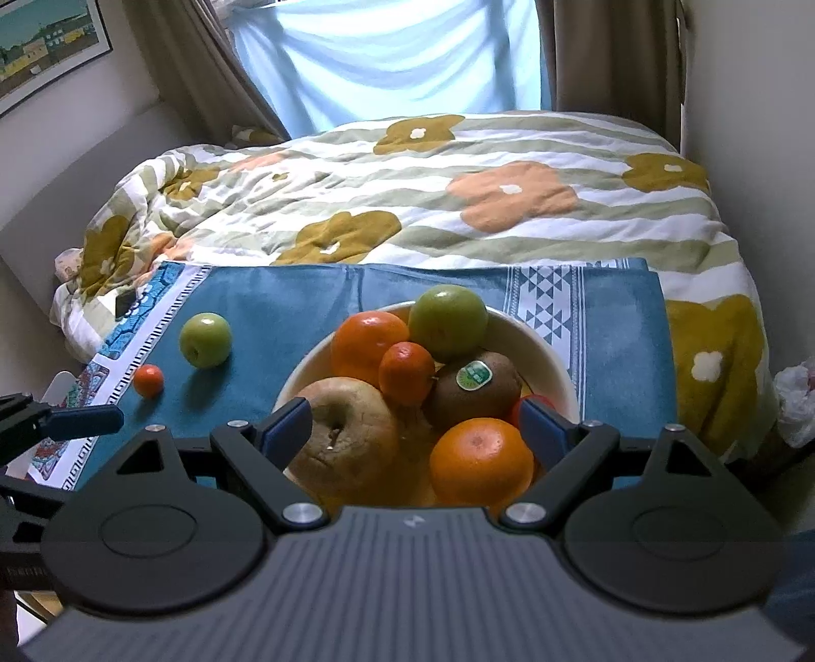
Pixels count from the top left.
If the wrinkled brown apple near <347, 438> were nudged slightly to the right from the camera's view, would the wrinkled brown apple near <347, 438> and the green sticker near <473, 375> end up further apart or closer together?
closer together
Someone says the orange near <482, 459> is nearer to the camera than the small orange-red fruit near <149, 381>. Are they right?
yes
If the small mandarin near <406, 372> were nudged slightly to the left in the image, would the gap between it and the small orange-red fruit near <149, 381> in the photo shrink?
yes
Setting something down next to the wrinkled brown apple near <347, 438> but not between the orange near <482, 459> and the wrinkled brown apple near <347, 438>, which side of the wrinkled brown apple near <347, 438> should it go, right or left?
left
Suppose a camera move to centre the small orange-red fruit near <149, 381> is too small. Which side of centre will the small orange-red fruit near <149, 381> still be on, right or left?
left
